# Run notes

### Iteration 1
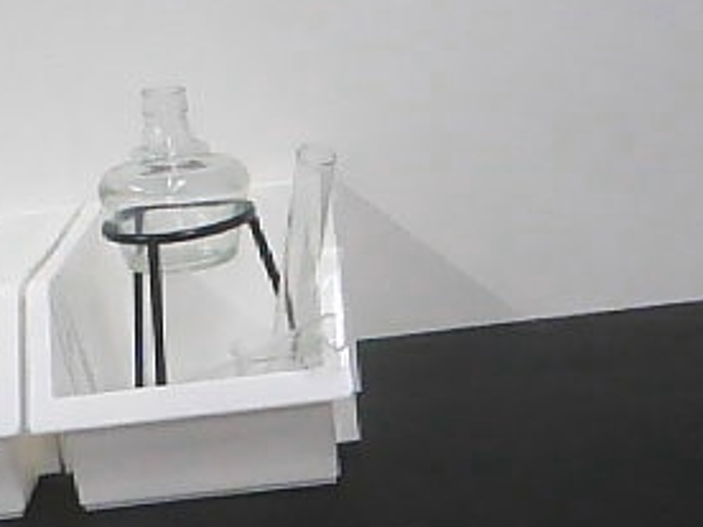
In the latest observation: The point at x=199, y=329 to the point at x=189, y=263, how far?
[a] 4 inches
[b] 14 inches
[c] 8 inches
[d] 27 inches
a

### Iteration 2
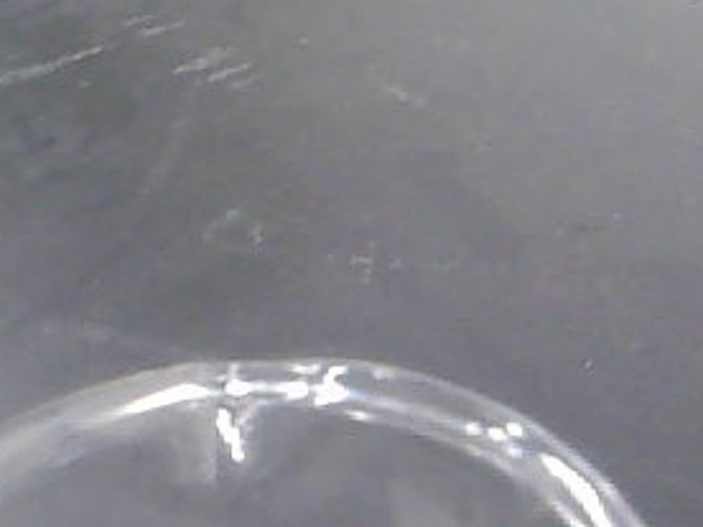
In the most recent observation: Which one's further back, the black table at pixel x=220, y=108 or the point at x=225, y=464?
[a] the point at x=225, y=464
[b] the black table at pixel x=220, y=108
b

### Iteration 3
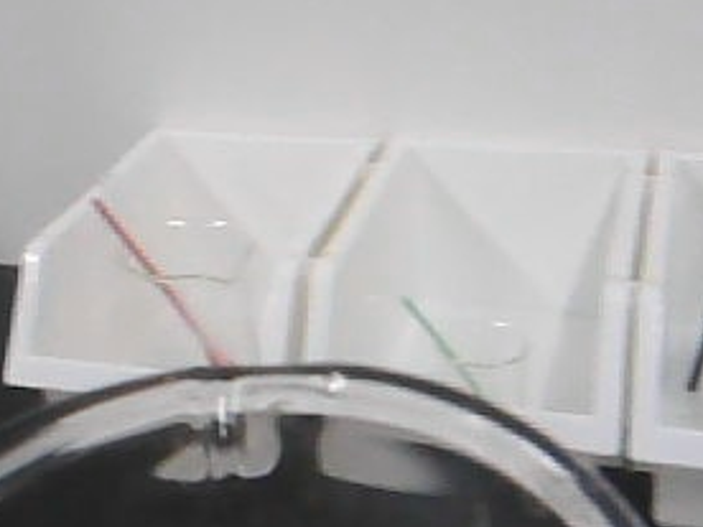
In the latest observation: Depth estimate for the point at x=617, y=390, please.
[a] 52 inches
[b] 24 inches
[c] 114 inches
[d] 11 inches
b
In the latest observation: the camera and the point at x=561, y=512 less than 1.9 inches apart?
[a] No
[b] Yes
a
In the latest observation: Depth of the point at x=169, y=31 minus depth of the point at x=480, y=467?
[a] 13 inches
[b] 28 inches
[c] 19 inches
b
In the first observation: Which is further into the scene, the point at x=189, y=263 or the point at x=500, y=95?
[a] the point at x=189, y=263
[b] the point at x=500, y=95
b
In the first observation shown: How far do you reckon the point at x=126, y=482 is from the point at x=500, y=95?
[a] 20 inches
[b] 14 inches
b
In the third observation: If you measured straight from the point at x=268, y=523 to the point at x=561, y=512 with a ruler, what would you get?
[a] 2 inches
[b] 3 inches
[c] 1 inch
c
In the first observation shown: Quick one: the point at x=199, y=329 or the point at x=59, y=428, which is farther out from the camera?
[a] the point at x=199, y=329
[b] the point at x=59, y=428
a
